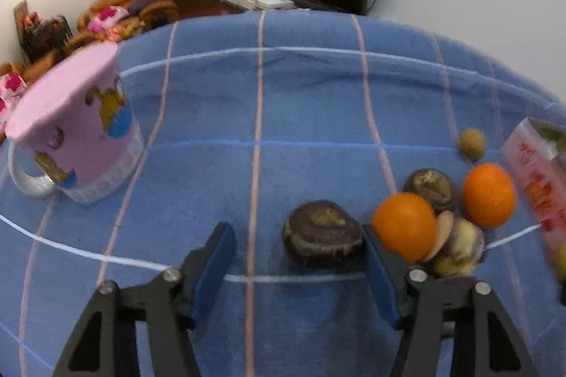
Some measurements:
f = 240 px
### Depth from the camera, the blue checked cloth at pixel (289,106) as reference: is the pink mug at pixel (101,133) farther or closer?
closer

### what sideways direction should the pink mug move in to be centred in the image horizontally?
right

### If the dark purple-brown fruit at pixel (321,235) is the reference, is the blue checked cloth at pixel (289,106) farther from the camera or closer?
farther

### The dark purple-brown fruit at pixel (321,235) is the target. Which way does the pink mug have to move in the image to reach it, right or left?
right

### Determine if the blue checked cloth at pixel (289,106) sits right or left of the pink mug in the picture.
right

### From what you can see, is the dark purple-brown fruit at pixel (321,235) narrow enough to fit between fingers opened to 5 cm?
yes

